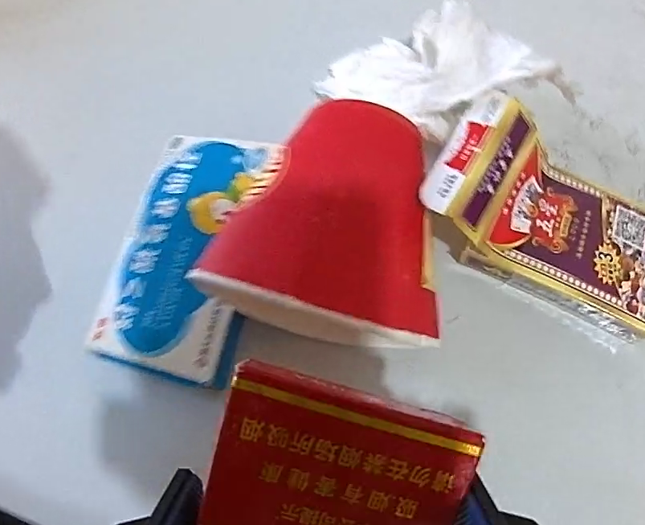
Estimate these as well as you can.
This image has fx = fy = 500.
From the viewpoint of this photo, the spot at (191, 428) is 7.4 inches away.
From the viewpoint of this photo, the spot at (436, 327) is 7.2 inches away.
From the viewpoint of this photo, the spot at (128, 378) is 7.8 inches away.
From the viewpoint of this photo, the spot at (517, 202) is 7.5 inches away.
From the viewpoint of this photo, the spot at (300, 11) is 11.2 inches away.
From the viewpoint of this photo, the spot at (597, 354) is 7.2 inches away.
